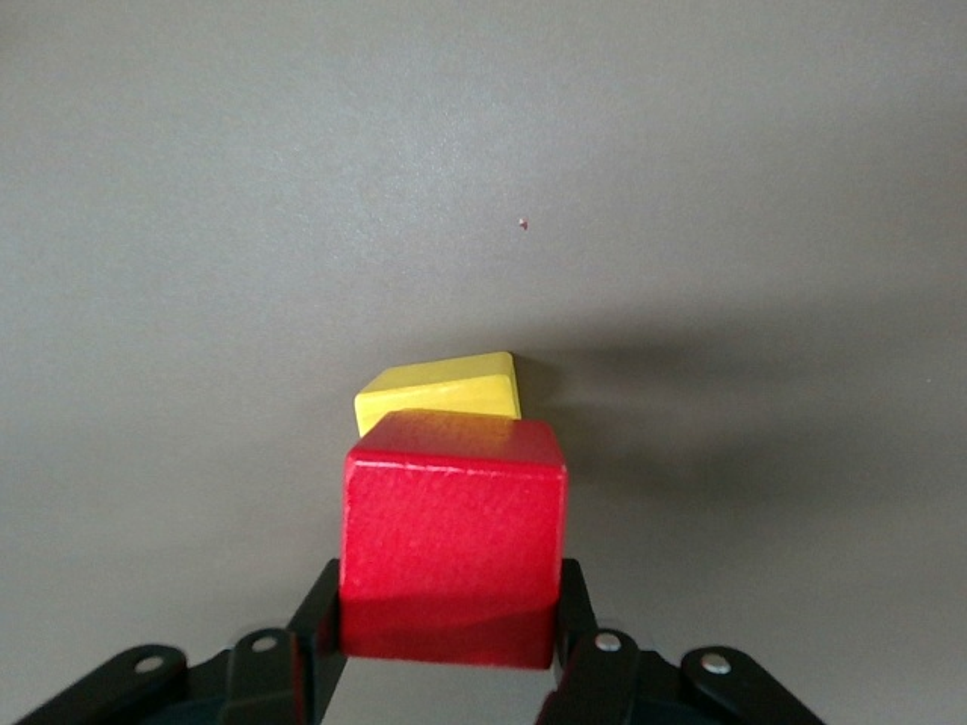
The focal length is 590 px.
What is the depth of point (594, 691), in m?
0.096
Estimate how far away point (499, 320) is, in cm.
21.9
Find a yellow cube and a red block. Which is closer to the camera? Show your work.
Yellow cube: at (441, 388), depth ~ 18.6 cm
Red block: at (454, 536), depth ~ 13.1 cm
Depths: 13.1 < 18.6
Closer to the camera: red block
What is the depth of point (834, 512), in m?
0.230
